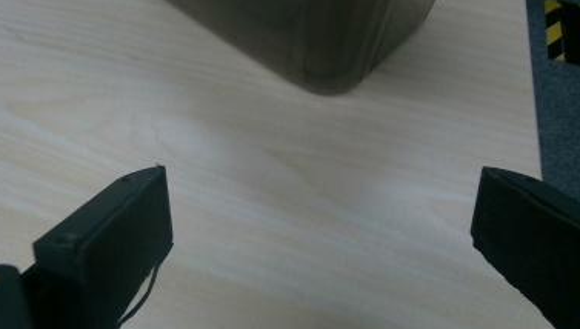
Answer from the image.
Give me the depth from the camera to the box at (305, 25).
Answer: It's about 155 millimeters away.
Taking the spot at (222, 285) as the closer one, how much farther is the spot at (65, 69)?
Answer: Around 60 millimeters, I think.
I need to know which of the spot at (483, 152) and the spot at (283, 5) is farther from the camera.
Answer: It's the spot at (483, 152).
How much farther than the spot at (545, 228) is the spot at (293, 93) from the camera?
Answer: Estimated 138 millimeters.
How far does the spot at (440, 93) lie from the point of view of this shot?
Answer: Approximately 204 millimeters.
